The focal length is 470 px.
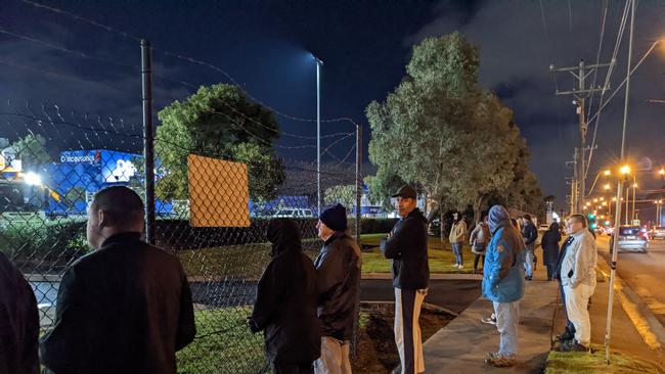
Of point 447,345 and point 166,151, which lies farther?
point 447,345

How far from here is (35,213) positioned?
116 inches

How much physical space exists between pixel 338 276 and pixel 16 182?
231 centimetres

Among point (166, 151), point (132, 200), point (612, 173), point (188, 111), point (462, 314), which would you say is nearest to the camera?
point (132, 200)

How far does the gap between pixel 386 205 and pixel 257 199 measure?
21.5 m

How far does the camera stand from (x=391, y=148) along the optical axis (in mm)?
19547

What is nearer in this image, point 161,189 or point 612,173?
point 161,189

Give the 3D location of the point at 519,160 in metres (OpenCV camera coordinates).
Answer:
(12.74, -1.78, 32.19)

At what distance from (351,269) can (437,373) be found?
227 centimetres

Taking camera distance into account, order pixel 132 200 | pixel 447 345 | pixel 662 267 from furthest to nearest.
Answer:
pixel 662 267 > pixel 447 345 > pixel 132 200

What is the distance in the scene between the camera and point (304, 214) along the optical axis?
621cm

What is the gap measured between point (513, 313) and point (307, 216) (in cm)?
277

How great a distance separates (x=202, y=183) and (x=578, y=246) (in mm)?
4979

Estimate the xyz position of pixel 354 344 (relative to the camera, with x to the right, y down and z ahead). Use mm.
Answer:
(262, 1884, 5621)

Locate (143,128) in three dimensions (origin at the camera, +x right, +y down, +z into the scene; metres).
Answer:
(-1.21, -0.38, 3.03)

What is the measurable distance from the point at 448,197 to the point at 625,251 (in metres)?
12.8

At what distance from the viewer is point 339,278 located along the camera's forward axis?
386 centimetres

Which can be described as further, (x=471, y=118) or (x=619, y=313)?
(x=471, y=118)

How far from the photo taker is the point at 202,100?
1630 centimetres

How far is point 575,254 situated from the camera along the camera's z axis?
6.11m

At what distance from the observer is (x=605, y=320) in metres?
8.82

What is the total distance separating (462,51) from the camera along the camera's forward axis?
20.0 meters

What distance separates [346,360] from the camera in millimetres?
4137
